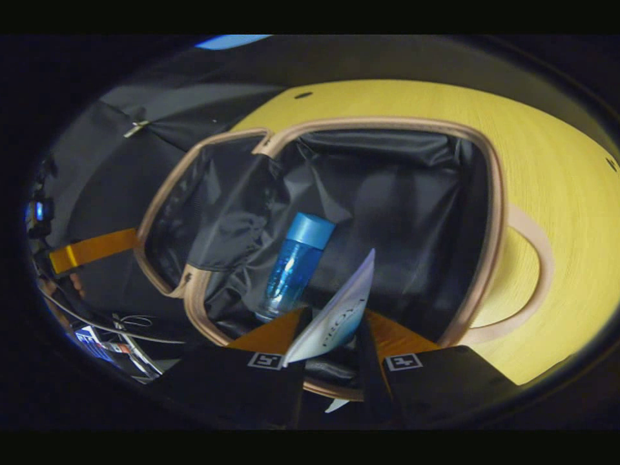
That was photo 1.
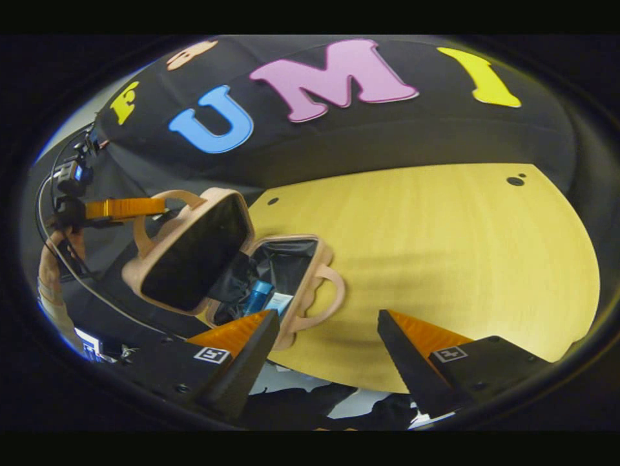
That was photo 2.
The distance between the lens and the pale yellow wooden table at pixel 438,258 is 298 mm.
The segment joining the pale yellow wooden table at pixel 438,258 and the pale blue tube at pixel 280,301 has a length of 336 mm.
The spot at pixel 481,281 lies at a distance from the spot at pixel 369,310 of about 216 mm.
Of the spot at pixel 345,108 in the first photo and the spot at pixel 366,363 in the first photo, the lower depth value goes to the spot at pixel 366,363 in the first photo.
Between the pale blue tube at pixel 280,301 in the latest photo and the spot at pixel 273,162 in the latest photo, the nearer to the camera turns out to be the pale blue tube at pixel 280,301 in the latest photo.
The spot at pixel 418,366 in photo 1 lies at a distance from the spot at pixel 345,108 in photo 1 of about 436 mm.
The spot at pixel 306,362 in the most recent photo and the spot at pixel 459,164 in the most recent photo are 747 mm apart.
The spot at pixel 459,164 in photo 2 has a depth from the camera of 450 mm.
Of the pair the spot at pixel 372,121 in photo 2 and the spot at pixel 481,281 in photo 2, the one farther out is the spot at pixel 372,121 in photo 2.
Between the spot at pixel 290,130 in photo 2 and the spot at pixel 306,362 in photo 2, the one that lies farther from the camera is the spot at pixel 290,130 in photo 2.
